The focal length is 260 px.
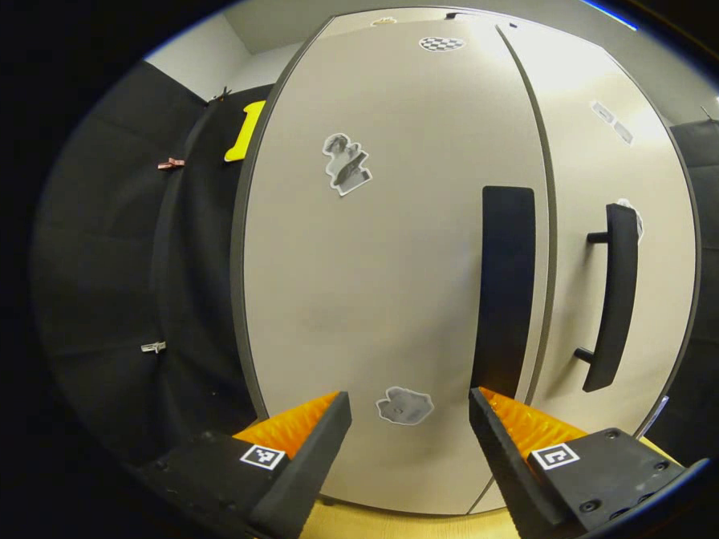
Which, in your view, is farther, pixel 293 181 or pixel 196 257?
pixel 196 257

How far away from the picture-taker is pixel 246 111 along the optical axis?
75.0 centimetres

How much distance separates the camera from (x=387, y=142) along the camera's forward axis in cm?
17.2

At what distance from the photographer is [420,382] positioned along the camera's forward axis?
0.564 feet

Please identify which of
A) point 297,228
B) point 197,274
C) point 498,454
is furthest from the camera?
point 197,274

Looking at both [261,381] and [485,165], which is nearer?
[485,165]

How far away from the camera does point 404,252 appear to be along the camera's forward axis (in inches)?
6.77

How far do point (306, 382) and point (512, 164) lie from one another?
0.255m

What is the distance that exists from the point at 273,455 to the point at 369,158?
0.680ft

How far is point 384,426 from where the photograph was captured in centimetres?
18.1

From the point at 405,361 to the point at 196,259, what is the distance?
0.788m

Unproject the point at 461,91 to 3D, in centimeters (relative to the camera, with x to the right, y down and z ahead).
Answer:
(7.5, -17.4, 15.5)

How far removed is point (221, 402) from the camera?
664 millimetres

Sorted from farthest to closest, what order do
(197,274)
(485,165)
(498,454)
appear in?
(197,274) → (485,165) → (498,454)

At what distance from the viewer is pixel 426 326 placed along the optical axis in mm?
170

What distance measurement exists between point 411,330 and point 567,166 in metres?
0.189

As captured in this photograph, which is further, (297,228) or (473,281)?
(297,228)

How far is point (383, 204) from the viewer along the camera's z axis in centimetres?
17.4

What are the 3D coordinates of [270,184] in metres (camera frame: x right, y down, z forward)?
(-0.077, -0.080, 0.197)

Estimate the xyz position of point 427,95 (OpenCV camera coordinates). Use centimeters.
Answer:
(4.6, -16.8, 16.3)

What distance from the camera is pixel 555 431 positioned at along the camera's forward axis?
0.067 m

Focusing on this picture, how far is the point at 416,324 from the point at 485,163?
0.142m

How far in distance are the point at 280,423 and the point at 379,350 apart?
96 millimetres
